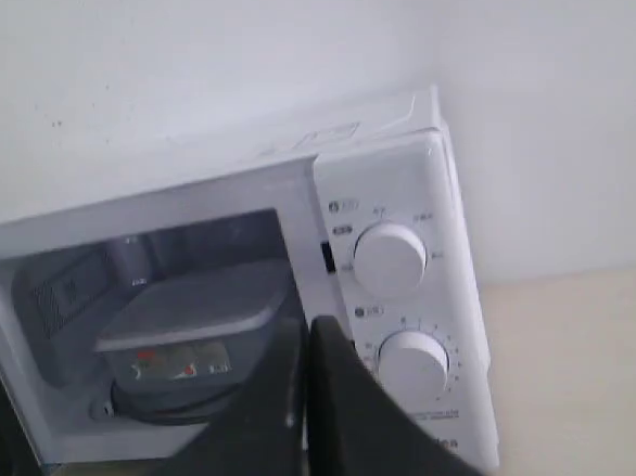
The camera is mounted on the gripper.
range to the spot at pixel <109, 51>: 0.645 metres.
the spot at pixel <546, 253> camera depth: 0.626 metres.
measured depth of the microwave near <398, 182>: 0.319 metres.
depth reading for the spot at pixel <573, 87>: 0.554 metres.
